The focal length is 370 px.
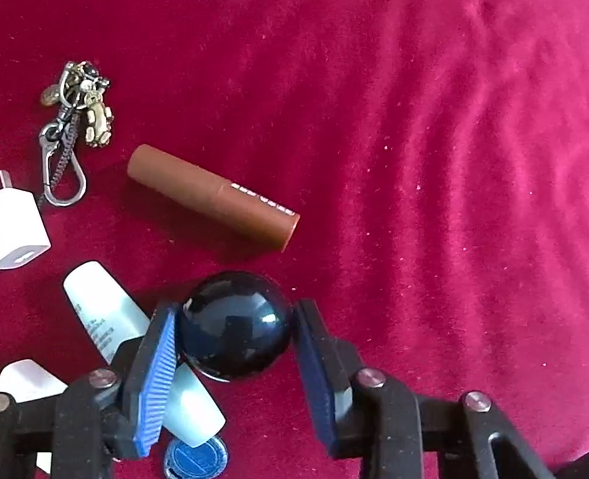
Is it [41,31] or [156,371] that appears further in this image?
[41,31]

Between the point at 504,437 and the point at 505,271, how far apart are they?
0.119 m

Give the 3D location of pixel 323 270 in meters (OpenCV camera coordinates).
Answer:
(0.012, 0.013, 0.153)

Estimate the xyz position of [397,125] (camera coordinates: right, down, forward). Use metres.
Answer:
(0.051, -0.054, 0.165)

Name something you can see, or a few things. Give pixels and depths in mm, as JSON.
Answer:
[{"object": "white charger plug", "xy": [10, 233], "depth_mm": 119}, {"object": "metal keychain", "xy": [75, 118], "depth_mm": 144}, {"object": "glossy black ball", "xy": [235, 331], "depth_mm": 110}, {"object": "brown cylinder", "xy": [214, 198], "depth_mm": 137}, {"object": "red velvet seat", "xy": [422, 100], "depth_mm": 169}, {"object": "blue round tag", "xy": [194, 459], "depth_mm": 141}]

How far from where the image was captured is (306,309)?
114 mm

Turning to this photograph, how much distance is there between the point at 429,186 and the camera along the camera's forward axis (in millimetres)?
164

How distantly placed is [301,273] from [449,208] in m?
0.079

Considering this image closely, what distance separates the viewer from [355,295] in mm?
152

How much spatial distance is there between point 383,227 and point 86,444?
0.457ft

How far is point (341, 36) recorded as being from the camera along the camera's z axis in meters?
0.169

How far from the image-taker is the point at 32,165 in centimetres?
14.5

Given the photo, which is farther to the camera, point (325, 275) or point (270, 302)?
point (325, 275)

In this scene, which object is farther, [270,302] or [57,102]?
[57,102]

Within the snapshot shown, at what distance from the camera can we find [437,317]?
155 mm

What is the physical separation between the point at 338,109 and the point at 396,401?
132 mm

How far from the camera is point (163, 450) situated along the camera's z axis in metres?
0.142

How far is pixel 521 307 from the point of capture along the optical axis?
0.159m
